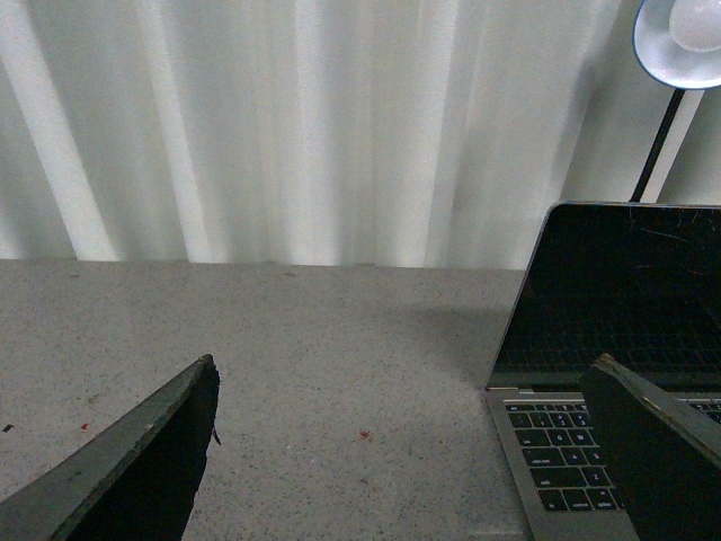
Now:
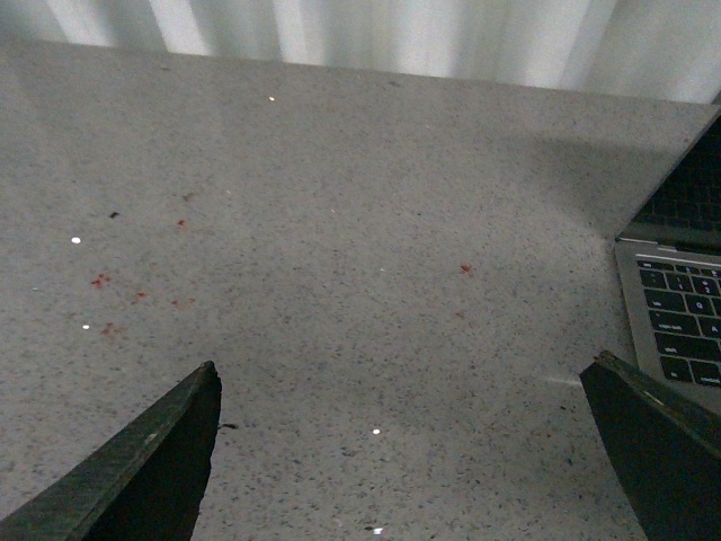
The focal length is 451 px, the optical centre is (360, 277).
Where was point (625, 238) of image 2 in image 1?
[493, 387]
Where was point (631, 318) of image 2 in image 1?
[509, 459]
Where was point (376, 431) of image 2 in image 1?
out of view
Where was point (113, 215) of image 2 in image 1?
[6, 429]
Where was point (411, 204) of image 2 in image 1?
[311, 380]
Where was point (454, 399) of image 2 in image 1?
out of view
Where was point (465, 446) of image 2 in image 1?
out of view
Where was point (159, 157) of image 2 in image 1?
[64, 361]
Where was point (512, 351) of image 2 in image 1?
[414, 508]
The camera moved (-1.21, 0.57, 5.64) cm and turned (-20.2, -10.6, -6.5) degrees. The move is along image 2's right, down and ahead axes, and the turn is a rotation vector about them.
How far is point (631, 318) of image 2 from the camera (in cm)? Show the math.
Same point in image 1: (509, 459)
Lens distortion: small
Corrected for the turn = (509, 459) rotated by (20.2, 10.6, 6.5) degrees = (579, 318)
Parallax in x = 579 − 631 = -52 px
Pixels from centre = 579 − 360 = 219 px
Depth = (focal length × move right − pixels from centre × move ahead) ÷ parallax = (451 × (-1.21) − 219 × 5.64) ÷ (-52) = (-545.71 − 1235.16) ÷ (-52) = -1780.87 ÷ (-52) = 34.2 cm
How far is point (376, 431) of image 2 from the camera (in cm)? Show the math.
Same point in image 1: out of view, so can't triangulate
Estimated depth ≈ 28.2 cm
